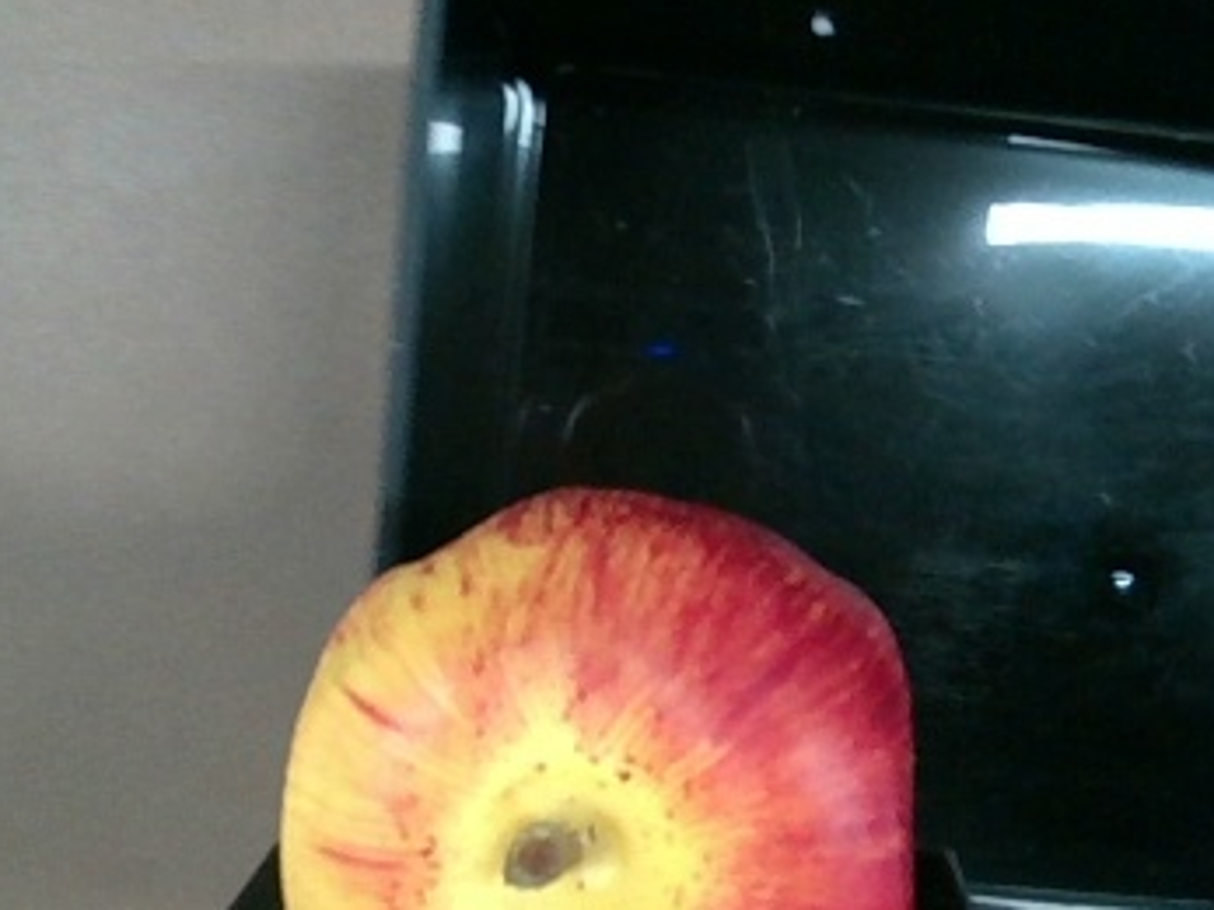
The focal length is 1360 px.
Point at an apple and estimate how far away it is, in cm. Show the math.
Position in the image: (596, 792)
Edges: (281, 840), (911, 840)
Apparent size = 911 − 281 = 630 px
True size ≈ 6.0 cm
Depth = focal length × true size ÷ apparent size = 1360 × 6.0 ÷ 630 = 13.0 cm
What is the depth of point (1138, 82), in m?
0.282
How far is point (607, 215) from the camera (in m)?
0.315
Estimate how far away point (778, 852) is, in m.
0.123
